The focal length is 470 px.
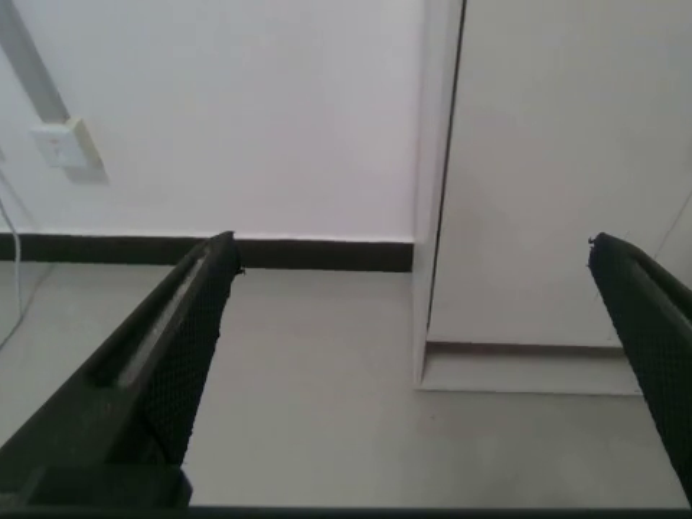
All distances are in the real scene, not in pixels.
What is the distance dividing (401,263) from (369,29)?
453 millimetres

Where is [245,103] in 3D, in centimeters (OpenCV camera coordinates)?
(-16.4, -25.6, 77.9)

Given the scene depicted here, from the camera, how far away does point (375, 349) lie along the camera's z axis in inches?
33.85

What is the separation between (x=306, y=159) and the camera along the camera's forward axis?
0.839 metres

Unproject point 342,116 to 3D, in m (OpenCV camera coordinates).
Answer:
(-0.006, -0.237, 0.778)

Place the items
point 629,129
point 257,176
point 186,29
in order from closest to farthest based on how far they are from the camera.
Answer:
1. point 629,129
2. point 186,29
3. point 257,176

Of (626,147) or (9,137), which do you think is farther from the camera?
(9,137)

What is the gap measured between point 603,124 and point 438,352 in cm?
48.6

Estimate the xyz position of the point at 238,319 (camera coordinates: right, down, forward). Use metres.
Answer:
(-0.209, 0.116, 0.922)

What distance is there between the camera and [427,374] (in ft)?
2.596

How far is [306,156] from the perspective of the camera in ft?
2.745

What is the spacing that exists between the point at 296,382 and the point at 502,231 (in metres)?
0.464

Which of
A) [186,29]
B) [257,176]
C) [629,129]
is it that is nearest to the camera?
[629,129]

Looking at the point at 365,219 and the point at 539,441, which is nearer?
the point at 539,441

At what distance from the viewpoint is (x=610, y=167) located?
470 millimetres

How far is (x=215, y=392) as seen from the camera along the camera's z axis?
81.6cm

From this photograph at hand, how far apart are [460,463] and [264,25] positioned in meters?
0.725

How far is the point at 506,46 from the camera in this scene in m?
0.398

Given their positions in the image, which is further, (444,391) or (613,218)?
(444,391)

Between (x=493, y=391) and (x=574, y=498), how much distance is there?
195 millimetres

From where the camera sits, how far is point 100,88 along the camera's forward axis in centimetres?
78.5

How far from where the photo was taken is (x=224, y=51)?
0.726 metres

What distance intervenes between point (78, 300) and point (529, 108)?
924 millimetres
